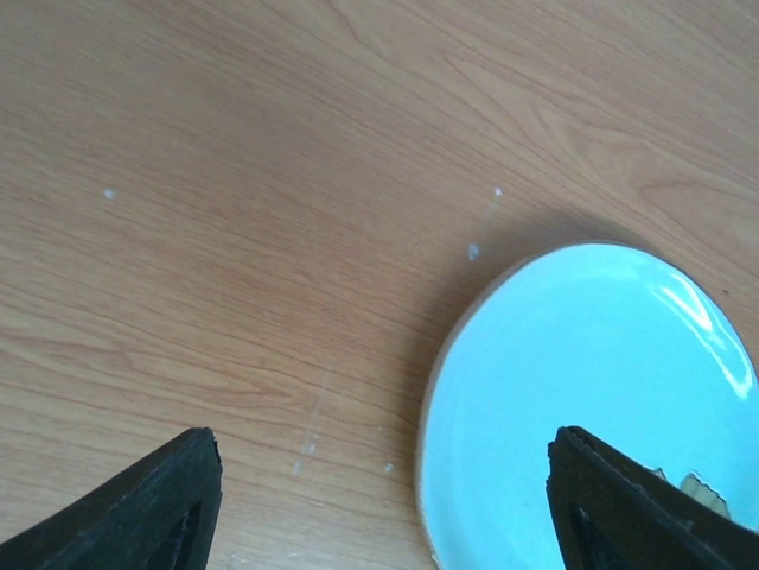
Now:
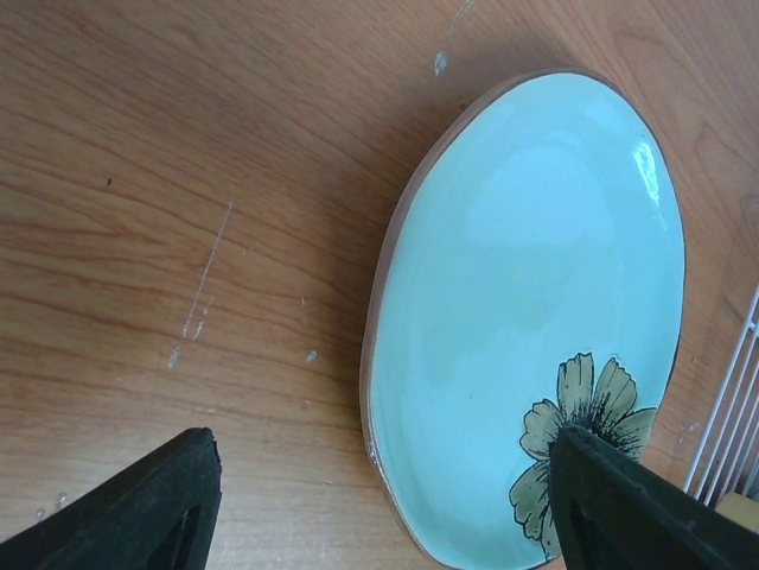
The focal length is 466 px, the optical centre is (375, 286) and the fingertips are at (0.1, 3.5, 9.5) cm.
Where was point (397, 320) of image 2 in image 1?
[442, 441]
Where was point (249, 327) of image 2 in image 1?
[344, 447]
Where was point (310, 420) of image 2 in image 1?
[389, 516]
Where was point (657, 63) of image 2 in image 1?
[697, 199]
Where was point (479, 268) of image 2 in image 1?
[521, 397]
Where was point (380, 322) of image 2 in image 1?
[426, 440]
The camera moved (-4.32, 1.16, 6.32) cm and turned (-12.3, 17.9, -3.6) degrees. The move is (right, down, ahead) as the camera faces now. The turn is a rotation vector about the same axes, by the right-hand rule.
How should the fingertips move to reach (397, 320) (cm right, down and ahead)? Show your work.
Same point in image 1: (442, 441)
Lens distortion: small
Without the rotation = (442, 441) rotated by (12.3, -17.9, 3.6) degrees = (289, 335)
Shift in x = 289 - 397 = -108 px
Pixels from centre = 289 - 375 = -86 px
Depth = (focal length * move right - pixels from centre * move ahead) / shift = (466 * (-4.32) - (-86) * 6.32) / (-108) = (-2013.12 - (-543.52)) / (-108) = -1469.6 / (-108) = 13.6 cm
Right of the camera = (x - centre x) * depth / focal length = (397 - 375) * 13.6 / 466 = 0.6 cm
Down from the camera = (y - centre y) * depth / focal length = (320 - 286) * 13.6 / 466 = 1.0 cm
From the fingertips = (right, down, depth) - fingertips = (0.6, 1.0, 13.6) - (0.1, 3.5, 9.5) = (0.5, -2.5, 4.1) cm
Between the fingers? no
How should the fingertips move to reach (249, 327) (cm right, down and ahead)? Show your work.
Same point in image 1: (344, 447)
Lens distortion: small
Without the rotation = (344, 447) rotated by (12.3, -17.9, 3.6) degrees = (187, 341)
Shift in x = 187 - 249 = -62 px
Pixels from centre = 187 - 375 = -188 px
Depth = (focal length * move right - pixels from centre * move ahead) / shift = (466 * (-4.32) - (-188) * 6.32) / (-62) = (-2013.12 - (-1188.16)) / (-62) = -824.96 / (-62) = 13.3 cm
Right of the camera = (x - centre x) * depth / focal length = (249 - 375) * 13.3 / 466 = -3.6 cm
Down from the camera = (y - centre y) * depth / focal length = (327 - 286) * 13.3 / 466 = 1.2 cm
From the fingertips = (right, down, depth) - fingertips = (-3.6, 1.2, 13.3) - (0.1, 3.5, 9.5) = (-3.7, -2.3, 3.8) cm
Between the fingers? no
